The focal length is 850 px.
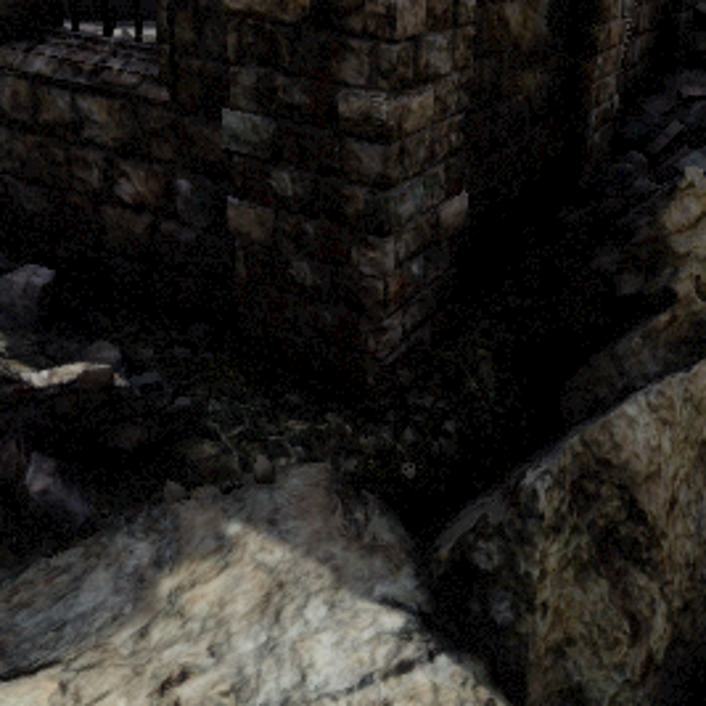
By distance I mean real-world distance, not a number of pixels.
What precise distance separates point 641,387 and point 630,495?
3.27 ft

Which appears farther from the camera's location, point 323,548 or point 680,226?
point 680,226

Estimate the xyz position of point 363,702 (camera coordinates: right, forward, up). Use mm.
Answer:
(99, 4708, -1724)

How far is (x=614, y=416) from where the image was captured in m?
5.77

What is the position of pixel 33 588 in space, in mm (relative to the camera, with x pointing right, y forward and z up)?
(-1727, 5313, -1241)

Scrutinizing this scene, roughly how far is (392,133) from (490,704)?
339 centimetres

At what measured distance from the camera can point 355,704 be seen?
469cm

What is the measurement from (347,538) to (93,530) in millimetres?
1538

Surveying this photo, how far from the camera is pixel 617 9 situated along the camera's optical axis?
913 centimetres

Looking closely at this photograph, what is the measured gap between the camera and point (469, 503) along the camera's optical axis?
251 inches

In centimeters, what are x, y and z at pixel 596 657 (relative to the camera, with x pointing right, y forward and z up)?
(158, 558, -188)

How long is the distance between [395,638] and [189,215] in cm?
378

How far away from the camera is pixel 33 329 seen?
686cm

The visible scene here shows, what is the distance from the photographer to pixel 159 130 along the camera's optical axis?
6.91 m

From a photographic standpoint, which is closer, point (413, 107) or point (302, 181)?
point (413, 107)

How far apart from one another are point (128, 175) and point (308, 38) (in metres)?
2.55

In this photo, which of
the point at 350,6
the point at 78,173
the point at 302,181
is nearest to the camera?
the point at 350,6

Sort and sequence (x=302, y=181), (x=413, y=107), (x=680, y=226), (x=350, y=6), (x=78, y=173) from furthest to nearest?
(x=78, y=173)
(x=680, y=226)
(x=302, y=181)
(x=413, y=107)
(x=350, y=6)

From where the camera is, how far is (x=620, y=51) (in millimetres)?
9749

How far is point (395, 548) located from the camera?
5.81 metres

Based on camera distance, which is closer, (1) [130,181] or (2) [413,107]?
(2) [413,107]

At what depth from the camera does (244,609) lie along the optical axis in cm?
518

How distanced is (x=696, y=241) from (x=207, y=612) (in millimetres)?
4855
